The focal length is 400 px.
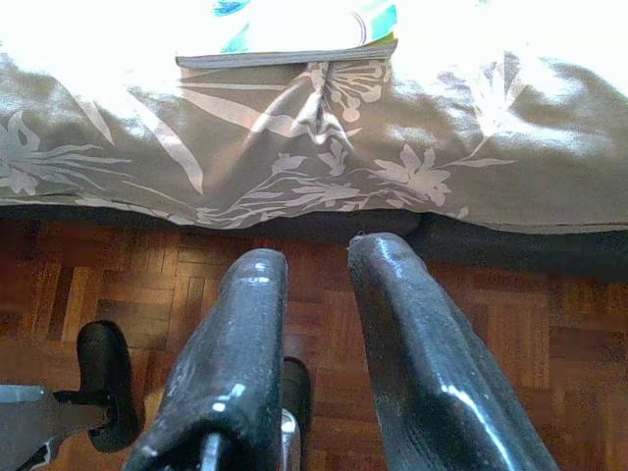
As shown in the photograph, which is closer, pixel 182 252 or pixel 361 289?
pixel 361 289

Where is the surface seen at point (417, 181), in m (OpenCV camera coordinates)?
(0.092, -0.046, 0.351)

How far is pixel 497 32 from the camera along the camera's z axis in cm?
27.8

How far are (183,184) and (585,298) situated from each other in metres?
0.73

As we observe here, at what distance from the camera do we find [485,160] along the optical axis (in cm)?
30.5

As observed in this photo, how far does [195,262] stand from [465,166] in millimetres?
529

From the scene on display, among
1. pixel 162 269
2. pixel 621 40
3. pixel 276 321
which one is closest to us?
pixel 276 321

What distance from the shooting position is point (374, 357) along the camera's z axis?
0.08 m

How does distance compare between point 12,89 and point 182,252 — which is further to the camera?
point 182,252

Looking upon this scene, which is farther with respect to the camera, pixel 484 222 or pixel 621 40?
pixel 484 222

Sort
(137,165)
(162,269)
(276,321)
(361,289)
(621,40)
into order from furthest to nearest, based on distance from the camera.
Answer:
1. (162,269)
2. (137,165)
3. (621,40)
4. (361,289)
5. (276,321)

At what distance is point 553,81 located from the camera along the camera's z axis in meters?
0.28

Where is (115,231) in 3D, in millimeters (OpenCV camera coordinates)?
(-368, -3, 718)

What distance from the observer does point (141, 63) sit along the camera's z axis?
0.29 metres

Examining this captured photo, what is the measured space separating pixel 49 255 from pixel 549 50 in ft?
2.68

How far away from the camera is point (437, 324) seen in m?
0.06

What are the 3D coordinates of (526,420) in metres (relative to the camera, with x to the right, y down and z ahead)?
(0.031, 0.027, 0.057)

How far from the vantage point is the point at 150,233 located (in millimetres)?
711

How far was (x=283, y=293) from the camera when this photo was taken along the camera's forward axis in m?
0.07

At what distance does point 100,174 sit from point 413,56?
0.943ft

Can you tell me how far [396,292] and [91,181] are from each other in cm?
38.5

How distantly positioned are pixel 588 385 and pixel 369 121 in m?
0.69

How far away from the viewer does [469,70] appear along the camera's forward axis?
28.0 centimetres
